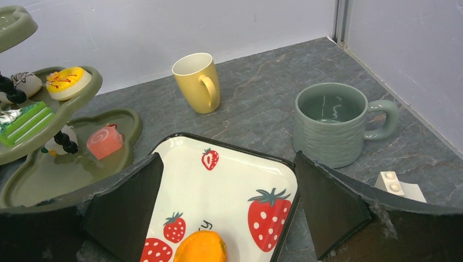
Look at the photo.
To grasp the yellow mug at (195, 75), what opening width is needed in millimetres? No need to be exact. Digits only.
74
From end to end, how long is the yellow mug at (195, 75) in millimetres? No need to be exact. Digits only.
120
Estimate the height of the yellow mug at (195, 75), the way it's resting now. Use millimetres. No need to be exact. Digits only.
103
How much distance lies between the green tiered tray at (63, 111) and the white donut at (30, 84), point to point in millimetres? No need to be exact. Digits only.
104
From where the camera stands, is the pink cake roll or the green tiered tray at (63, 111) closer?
green tiered tray
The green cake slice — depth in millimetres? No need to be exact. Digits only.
307
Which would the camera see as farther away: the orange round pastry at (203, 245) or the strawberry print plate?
strawberry print plate
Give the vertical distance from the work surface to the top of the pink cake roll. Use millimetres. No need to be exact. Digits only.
41
